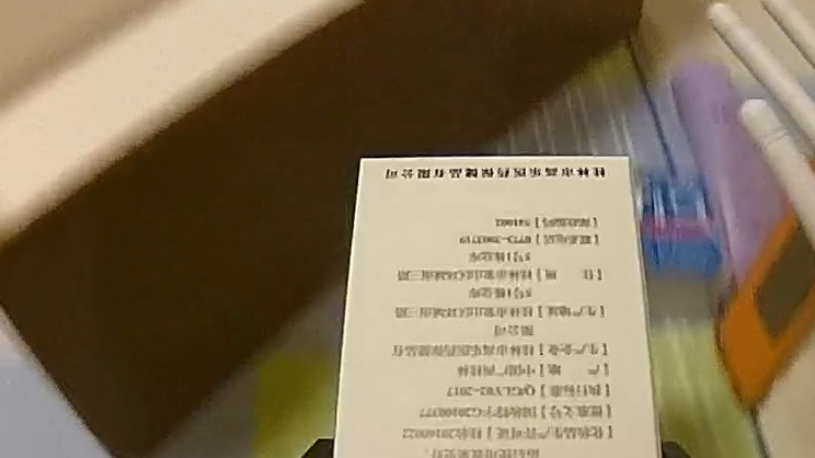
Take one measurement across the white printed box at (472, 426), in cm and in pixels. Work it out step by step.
Physical span ≈ 5.6 cm
Opposite edges: (335, 426), (656, 426)
Apparent span = 656 - 335 = 321 px
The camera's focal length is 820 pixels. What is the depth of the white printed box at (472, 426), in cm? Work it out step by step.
Depth = focal length × physical span / apparent span = 820 × 5.6 / 321 = 14.3 cm
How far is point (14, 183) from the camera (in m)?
0.34
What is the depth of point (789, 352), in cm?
28.8
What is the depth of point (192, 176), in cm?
21.5
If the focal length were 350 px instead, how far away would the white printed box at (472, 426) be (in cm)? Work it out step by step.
Depth = focal length × physical span / apparent span = 350 × 5.6 / 321 = 6.1 cm
